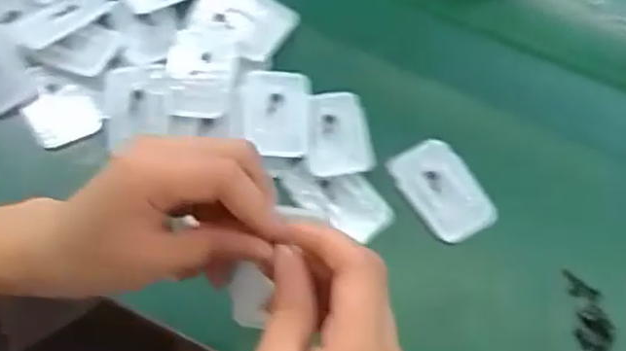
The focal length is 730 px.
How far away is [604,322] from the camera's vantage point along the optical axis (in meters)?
0.45

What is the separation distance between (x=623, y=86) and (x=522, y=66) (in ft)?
0.24

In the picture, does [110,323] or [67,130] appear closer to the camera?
[67,130]

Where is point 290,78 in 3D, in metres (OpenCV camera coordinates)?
(-0.016, -0.068, 0.509)

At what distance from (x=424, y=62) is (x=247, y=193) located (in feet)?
0.94

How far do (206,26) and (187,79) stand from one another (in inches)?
1.70

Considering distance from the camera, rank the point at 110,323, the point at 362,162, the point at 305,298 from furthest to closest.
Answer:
the point at 110,323, the point at 362,162, the point at 305,298

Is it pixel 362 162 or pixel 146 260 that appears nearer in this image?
pixel 146 260

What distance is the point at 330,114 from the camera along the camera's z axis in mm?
503

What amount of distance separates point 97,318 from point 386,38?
12.34 inches

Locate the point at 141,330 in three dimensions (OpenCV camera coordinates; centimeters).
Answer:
(-13.1, 11.9, 55.0)

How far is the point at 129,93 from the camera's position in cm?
50.1

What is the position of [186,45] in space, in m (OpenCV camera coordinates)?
(-0.091, -0.094, 0.520)

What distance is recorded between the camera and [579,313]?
0.45m

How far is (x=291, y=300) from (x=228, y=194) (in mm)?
54

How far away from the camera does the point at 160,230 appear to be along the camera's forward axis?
0.32 metres

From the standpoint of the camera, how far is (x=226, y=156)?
32.3 cm

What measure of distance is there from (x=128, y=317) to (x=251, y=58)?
21.9 cm

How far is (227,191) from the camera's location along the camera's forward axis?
1.038 ft

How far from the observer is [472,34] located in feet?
1.85

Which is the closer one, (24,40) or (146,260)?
(146,260)

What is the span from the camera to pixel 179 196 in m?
0.31

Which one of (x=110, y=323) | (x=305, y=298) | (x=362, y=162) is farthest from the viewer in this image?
(x=110, y=323)
